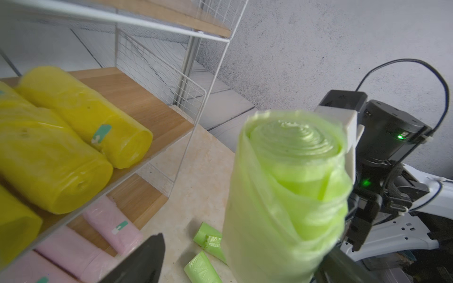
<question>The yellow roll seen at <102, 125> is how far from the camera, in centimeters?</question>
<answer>About 16.5 cm from the camera.</answer>
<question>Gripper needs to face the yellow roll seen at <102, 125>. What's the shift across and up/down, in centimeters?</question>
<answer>Translate 13.4 cm left and 3.5 cm up.</answer>
